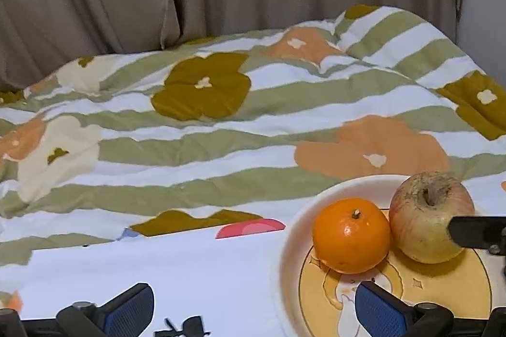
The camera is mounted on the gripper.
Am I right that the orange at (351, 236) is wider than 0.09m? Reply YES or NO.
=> NO
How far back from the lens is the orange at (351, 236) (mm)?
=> 253
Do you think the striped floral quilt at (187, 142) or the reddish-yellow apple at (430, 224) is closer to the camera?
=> reddish-yellow apple
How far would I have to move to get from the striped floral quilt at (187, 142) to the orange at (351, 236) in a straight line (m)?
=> 0.550
